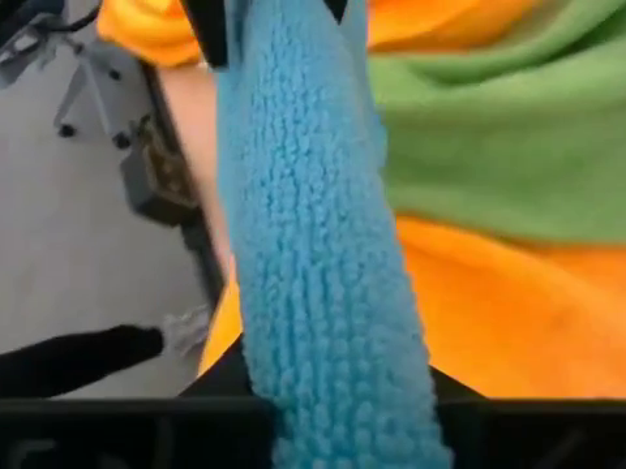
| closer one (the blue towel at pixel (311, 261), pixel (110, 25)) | blue towel at pixel (311, 261) |
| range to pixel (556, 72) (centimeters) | 20.3 |
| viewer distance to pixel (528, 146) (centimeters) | 22.0 |
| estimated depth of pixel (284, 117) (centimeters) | 7.4 |
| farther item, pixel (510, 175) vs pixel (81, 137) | pixel (81, 137) |
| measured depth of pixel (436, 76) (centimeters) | 24.3 |
